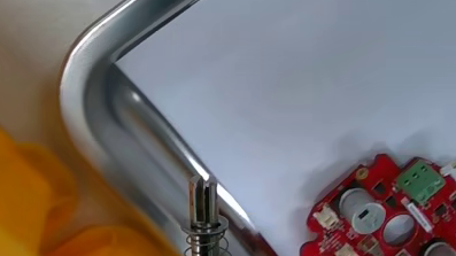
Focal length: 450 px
Prompt: Sliding the camera sideways to get the silvery round component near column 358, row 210 out of the shot quickest, which way should it move, right or left?
Response: left

Prompt: If you stood in front of the camera facing into its lens, which hand would be on the side of the silvery round component: left or right?
Response: left

